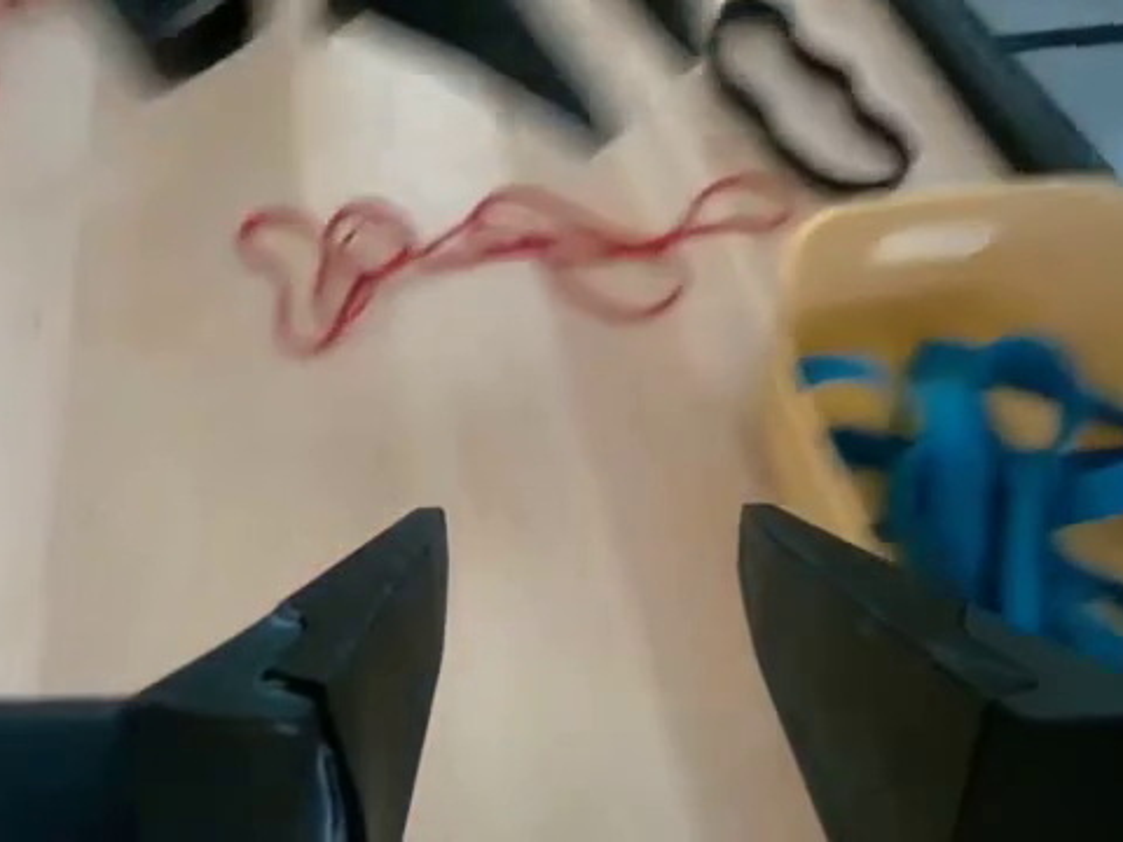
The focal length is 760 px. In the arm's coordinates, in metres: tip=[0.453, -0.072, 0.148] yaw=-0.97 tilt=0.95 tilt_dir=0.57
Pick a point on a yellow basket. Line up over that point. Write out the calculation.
Yellow basket: at (1068, 260)
Where the gripper would land: (526, 742)
Gap right in the image ≈ 0.186 m
Gap up in the image ≈ 0.145 m
Image right, in the arm's axes = (cos(yaw), sin(yaw)) = (cos(-0.97), sin(-0.97)) = (0.565, -0.825)
Image up, in the arm's axes = (-sin(yaw), cos(yaw)) = (0.825, 0.565)
Move = gap right · image right + gap up · image up = 0.186 · (0.565, -0.825) + 0.145 · (0.825, 0.565) = (0.225, -0.072) m
New position = tip + move = (0.453, -0.072) + (0.225, -0.072) = (0.678, -0.144) m
Distance to move = √(0.225² + (-0.072)²) = 0.236 m
Lined up before moving (within 0.02 m)? 0.236 ≥ 0.02, so no
